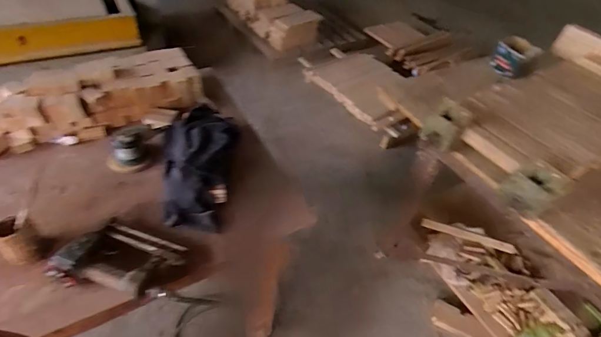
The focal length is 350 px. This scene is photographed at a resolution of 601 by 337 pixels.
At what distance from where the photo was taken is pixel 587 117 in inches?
44.54

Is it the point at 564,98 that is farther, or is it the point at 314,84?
the point at 314,84

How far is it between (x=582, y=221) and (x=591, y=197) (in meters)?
0.144

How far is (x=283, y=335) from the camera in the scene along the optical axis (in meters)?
1.382

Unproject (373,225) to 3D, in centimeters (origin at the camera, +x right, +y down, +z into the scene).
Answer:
(36.2, 28.3, 172.9)

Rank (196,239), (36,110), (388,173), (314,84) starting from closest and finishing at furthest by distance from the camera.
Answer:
1. (196,239)
2. (36,110)
3. (388,173)
4. (314,84)

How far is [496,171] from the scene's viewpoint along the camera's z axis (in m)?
1.075

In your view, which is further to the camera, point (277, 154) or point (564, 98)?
point (277, 154)

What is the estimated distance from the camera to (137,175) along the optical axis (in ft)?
3.019

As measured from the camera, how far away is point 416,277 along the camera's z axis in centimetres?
158.4

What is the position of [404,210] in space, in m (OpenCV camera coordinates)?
(0.457, 0.185, 1.540)

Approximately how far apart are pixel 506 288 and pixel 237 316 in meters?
1.067

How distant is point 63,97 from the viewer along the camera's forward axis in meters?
0.963

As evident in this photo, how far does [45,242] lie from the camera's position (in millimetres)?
746

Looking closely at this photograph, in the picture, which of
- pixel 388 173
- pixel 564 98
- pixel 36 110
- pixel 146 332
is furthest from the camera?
pixel 388 173

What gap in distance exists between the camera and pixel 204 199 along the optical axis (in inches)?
33.32

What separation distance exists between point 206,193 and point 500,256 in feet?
4.146

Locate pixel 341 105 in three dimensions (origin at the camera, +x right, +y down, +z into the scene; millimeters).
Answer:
(258, -396, 2212)

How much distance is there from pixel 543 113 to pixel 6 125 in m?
1.605

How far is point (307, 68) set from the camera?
241.3 cm

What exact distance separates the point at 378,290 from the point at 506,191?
819mm

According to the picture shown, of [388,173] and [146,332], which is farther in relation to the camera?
[388,173]

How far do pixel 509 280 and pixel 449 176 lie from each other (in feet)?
2.182
